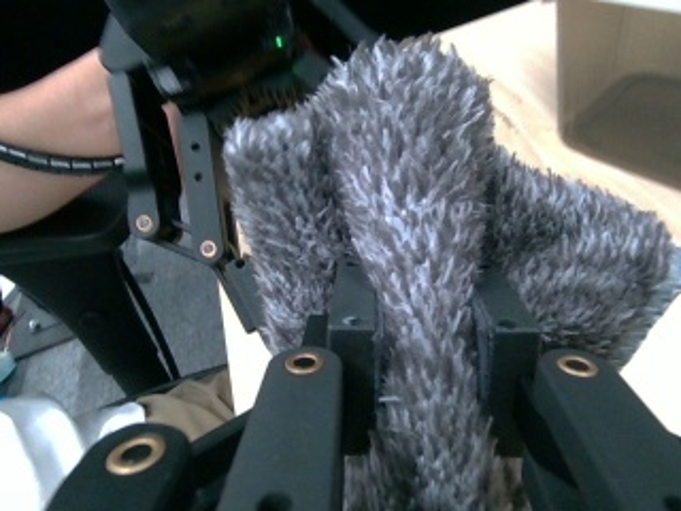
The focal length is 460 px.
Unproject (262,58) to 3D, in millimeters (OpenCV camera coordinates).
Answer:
(-25, -65, 153)

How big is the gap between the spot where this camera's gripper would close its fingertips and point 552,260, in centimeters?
3.5

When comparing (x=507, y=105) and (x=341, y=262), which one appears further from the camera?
(x=507, y=105)

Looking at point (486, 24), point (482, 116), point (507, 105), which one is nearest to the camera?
point (482, 116)

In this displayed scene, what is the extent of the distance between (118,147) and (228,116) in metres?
0.18

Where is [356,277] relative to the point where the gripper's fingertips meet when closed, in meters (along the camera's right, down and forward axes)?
(-0.012, -0.002, -0.026)

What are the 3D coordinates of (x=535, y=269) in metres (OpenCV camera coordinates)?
(0.039, 0.003, 0.091)

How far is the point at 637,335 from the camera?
93 millimetres

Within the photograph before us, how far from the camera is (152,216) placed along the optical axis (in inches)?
5.94

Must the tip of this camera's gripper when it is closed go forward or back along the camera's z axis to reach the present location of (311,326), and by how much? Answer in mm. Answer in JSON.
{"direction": "back", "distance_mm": 25}

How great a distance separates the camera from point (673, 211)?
11.15 inches

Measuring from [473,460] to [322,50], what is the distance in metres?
0.14

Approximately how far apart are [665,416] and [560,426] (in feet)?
0.67

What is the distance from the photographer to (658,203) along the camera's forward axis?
0.956 feet

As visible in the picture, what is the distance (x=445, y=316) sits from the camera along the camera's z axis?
2.98 inches

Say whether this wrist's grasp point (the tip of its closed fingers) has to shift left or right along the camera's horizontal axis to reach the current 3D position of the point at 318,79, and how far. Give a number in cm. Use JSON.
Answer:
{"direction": "left", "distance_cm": 2.3}

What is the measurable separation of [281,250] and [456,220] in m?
0.03

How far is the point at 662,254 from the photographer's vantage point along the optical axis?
0.269ft

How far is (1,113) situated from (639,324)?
35.3 centimetres

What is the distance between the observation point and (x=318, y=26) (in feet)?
0.54

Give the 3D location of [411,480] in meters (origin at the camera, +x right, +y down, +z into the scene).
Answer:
(0.011, 0.035, 0.072)

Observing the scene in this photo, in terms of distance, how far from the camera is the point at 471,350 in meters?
0.08

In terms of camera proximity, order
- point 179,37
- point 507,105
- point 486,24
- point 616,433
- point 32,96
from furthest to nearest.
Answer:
point 486,24
point 507,105
point 32,96
point 179,37
point 616,433

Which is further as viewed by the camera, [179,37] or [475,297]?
[179,37]

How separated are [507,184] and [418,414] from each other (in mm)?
46

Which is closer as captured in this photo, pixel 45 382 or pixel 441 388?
pixel 441 388

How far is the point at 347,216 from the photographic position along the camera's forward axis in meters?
0.08
